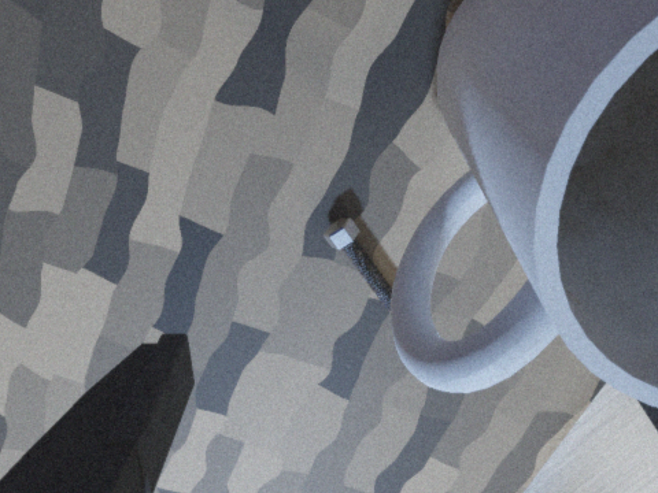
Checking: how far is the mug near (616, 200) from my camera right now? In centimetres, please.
16.1
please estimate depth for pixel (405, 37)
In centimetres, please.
17.9
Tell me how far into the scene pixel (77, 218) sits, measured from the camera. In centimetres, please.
20.8
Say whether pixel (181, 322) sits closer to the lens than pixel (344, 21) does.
No.
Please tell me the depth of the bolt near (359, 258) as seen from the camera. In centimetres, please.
20.2
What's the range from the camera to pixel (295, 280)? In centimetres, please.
21.4
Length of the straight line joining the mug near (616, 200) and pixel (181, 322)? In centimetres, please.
14.7
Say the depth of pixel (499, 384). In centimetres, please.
22.9
